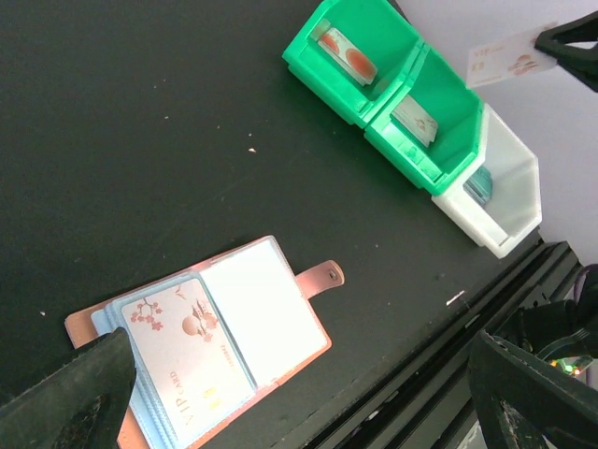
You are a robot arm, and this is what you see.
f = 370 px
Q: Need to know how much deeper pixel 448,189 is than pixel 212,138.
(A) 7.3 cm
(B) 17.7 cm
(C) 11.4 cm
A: (C)
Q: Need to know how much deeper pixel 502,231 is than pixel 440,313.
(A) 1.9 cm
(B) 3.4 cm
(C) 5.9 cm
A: (C)
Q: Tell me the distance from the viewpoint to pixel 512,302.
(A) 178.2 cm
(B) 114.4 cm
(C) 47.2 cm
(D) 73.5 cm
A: (C)
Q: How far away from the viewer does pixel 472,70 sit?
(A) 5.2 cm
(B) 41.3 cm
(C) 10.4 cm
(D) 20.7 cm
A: (B)
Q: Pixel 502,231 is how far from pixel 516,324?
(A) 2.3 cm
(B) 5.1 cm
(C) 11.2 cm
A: (C)
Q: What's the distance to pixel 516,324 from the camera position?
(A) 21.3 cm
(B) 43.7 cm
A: (B)
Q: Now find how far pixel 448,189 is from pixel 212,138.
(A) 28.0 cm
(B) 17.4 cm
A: (A)
